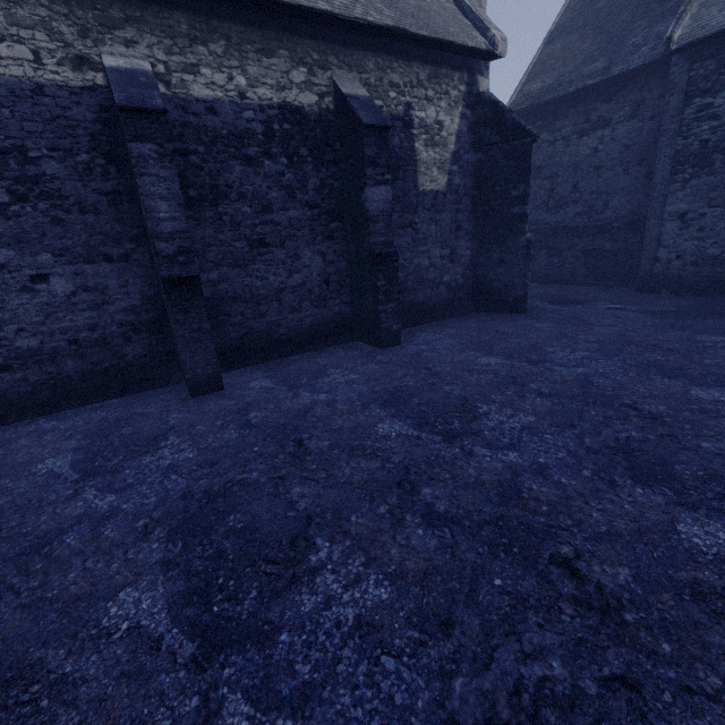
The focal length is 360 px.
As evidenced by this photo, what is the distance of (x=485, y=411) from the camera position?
17.7 feet

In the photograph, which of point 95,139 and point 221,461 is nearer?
point 221,461

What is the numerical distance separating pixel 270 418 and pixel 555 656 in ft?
14.8

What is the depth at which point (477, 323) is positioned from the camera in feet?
34.5

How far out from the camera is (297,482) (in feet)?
13.7

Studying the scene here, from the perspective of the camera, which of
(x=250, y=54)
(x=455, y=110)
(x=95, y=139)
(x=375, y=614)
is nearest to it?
(x=375, y=614)

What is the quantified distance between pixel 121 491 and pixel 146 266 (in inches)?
176

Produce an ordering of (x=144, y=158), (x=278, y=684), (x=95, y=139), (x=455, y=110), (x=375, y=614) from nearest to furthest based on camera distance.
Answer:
(x=278, y=684)
(x=375, y=614)
(x=144, y=158)
(x=95, y=139)
(x=455, y=110)

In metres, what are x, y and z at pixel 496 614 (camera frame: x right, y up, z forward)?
(0.94, -1.77, 2.55)

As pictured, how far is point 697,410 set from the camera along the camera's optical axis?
4.91 m

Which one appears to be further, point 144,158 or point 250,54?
point 250,54

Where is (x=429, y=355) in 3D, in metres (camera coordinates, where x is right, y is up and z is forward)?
(1.51, 0.17, 8.12)

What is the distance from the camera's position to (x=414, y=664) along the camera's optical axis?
229 cm

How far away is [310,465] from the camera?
176 inches

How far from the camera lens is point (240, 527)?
3.56 metres

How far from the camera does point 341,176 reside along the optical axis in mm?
8539

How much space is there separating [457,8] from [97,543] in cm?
1404

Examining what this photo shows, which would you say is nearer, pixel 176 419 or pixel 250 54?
pixel 176 419

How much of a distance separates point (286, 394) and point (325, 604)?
427cm

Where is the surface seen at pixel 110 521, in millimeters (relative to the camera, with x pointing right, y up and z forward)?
(-2640, -1667, 3797)

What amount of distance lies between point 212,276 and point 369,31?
21.0 ft

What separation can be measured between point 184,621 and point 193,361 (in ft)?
15.8

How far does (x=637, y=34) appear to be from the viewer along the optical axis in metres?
12.0
